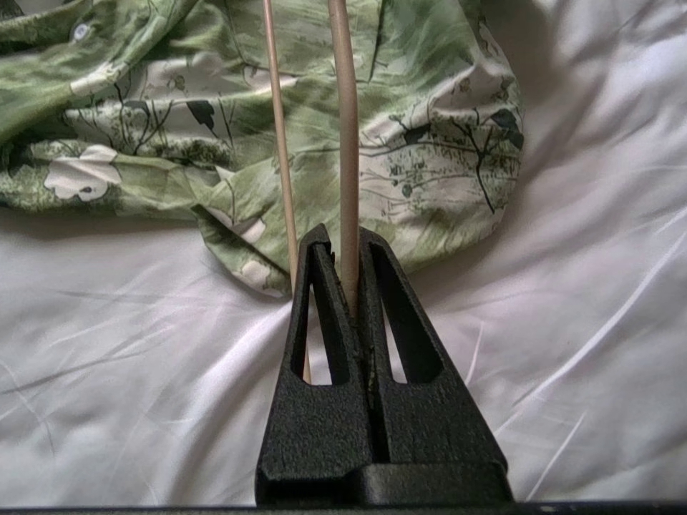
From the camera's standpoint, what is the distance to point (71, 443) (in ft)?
0.851

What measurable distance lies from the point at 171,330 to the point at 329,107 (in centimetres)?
18.6

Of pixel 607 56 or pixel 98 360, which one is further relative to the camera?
pixel 607 56

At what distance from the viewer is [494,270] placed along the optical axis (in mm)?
306

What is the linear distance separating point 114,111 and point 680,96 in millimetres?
399

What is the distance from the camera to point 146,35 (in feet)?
1.020

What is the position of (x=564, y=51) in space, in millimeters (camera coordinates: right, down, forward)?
(162, -152, 350)

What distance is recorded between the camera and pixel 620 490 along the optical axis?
0.907 ft

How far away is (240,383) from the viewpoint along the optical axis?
0.898 ft

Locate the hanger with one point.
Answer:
(344, 143)

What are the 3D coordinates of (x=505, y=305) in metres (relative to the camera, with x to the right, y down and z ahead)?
(0.102, 0.031, 0.300)

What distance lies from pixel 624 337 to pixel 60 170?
37.1 cm

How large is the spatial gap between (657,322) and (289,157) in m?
0.257

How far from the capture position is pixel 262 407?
274 millimetres

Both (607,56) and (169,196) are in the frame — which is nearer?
(169,196)

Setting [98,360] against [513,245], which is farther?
[513,245]

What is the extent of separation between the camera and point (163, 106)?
30.1 centimetres

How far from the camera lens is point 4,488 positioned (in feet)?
0.827
